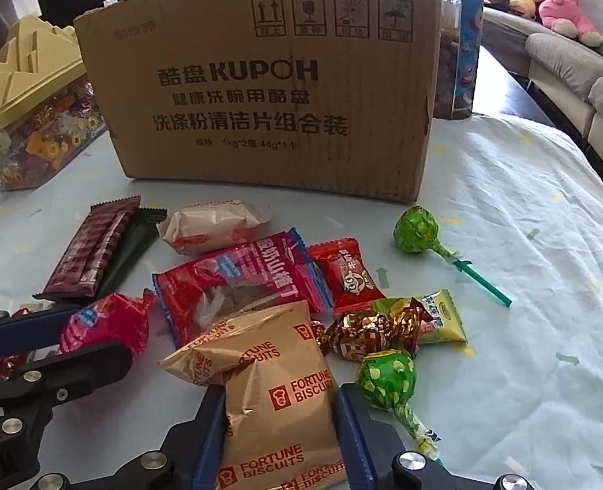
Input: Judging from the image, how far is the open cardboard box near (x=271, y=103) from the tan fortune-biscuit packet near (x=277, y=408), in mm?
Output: Estimated: 166 millimeters.
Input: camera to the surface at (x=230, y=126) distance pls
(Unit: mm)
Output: The camera is 216 millimeters from the surface at (x=230, y=126).
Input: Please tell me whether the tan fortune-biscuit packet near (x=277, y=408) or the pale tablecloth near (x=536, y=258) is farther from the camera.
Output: That's the pale tablecloth.
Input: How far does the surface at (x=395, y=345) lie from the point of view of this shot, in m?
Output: It's roughly 0.139 meters from the lens.
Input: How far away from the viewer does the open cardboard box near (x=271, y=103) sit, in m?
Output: It's 0.198 meters away.
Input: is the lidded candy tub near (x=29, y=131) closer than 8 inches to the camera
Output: No
